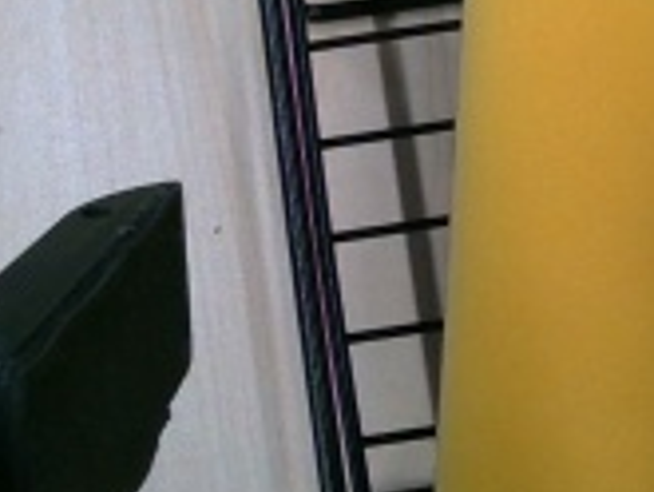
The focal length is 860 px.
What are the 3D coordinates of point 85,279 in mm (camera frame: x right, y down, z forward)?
(-18, 2, 67)

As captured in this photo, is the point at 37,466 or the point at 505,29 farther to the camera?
the point at 505,29

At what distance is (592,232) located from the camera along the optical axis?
0.388ft

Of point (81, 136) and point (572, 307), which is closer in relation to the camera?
point (572, 307)

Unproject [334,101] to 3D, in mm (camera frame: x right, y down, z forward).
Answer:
(2, -32, 190)

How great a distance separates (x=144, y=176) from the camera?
19.4cm

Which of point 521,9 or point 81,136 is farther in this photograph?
point 81,136

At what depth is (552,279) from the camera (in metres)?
0.119

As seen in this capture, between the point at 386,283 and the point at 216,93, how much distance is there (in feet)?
0.185

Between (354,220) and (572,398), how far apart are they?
0.079 meters

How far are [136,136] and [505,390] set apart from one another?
10.9cm

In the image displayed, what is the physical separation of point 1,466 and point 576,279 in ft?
0.270

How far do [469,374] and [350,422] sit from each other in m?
0.030

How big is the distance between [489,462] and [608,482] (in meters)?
0.017

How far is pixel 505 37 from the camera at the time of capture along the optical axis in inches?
4.74

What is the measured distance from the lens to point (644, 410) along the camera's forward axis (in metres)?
0.118

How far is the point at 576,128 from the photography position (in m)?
0.118

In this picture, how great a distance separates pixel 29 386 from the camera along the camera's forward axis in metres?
0.058

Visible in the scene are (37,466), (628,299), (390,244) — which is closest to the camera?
(37,466)

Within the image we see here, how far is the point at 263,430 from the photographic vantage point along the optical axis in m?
0.188

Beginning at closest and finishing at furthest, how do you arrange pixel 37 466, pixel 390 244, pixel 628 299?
pixel 37 466 < pixel 628 299 < pixel 390 244

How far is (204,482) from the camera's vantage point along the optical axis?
189mm

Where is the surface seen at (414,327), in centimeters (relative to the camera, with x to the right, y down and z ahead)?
(1.9, 1.7, 18.3)
